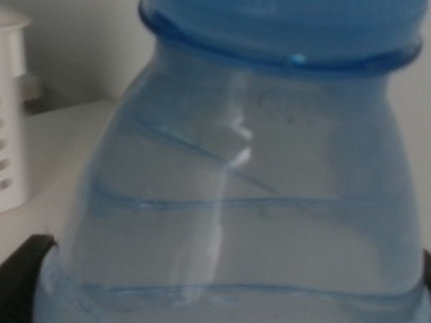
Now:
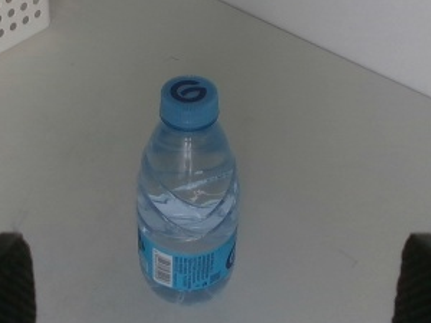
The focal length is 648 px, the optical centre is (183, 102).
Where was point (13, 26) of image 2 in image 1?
out of view
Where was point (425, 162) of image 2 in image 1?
out of view
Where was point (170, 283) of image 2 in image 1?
out of view
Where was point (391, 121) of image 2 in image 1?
out of view
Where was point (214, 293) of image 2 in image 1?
out of view
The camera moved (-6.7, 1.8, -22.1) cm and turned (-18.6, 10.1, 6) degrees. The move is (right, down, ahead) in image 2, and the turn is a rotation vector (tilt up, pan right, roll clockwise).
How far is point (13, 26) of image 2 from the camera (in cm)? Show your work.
Match in image 1: out of view, so can't triangulate
Estimated depth: about 64.8 cm
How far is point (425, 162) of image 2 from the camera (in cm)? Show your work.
Match in image 1: out of view, so can't triangulate
Estimated depth: about 56.0 cm
